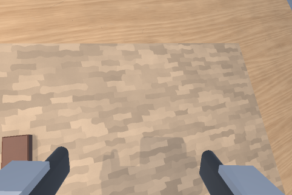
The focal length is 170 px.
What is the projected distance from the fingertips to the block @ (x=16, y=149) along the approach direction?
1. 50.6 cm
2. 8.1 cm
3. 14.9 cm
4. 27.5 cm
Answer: 2
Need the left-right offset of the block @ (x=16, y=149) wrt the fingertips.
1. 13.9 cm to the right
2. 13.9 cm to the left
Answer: 2
